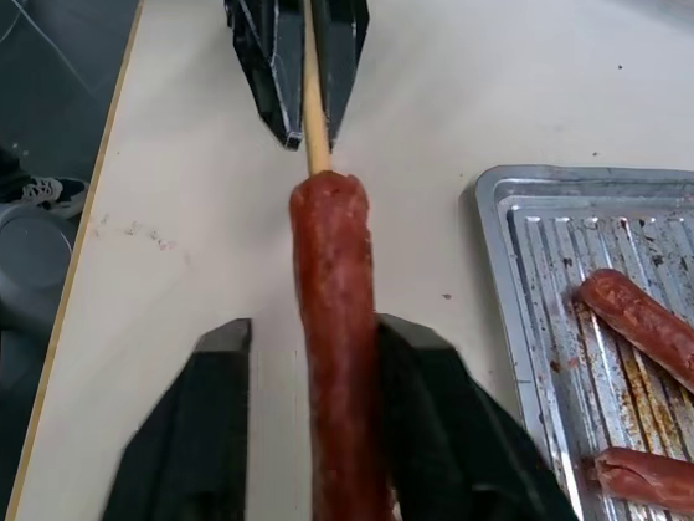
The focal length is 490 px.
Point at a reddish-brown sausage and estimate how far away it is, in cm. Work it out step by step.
Position in the image: (637, 476)
Opposite edges: (640, 502), (651, 456)
Apparent size = √((651 - 640)² + (502 - 456)²) = 47 px
Real size ≈ 1.5 cm
Depth = focal length × real size / apparent size = 490 × 1.5 / 47 = 15.6 cm
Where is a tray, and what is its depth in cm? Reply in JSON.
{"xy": [592, 396], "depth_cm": 17.5}
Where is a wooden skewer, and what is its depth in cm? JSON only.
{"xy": [317, 142], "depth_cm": 11.1}
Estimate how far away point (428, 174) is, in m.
0.222
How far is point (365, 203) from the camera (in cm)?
10.4
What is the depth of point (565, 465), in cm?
16.3
